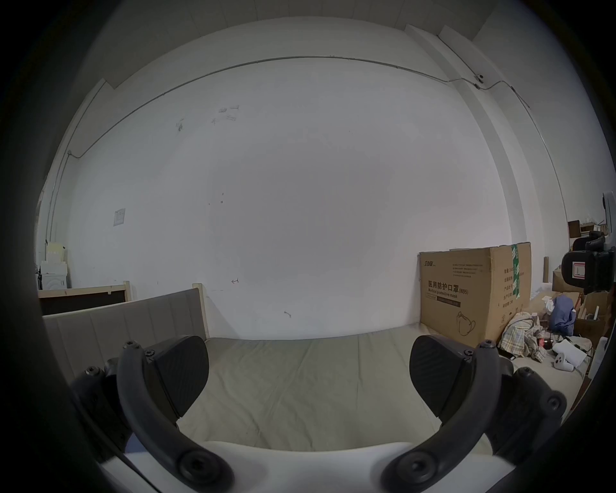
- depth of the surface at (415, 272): 111.7 cm
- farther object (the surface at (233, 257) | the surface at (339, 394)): The surface at (233, 257)
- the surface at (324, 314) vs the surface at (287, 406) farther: The surface at (324, 314)
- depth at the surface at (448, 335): 75.6 cm
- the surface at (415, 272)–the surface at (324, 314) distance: 69.1 cm
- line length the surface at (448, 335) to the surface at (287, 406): 91.8 cm
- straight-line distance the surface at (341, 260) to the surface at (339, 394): 76.6 cm
